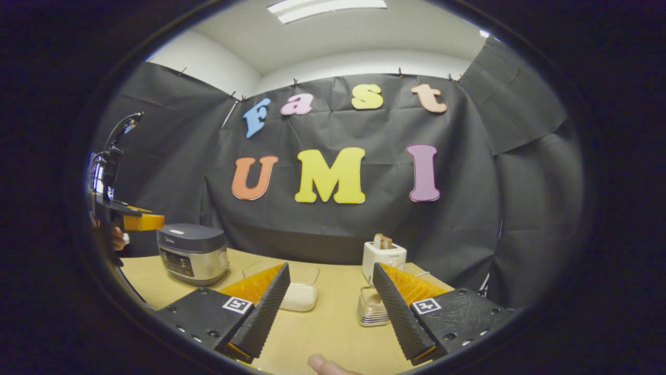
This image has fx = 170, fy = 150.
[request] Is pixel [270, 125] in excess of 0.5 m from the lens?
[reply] Yes
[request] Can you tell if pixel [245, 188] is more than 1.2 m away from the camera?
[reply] No
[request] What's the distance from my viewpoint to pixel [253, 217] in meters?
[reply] 0.908
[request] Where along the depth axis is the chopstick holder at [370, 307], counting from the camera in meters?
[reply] 0.288
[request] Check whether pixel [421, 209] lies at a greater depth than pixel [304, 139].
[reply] No
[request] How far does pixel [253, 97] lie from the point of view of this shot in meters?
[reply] 1.160
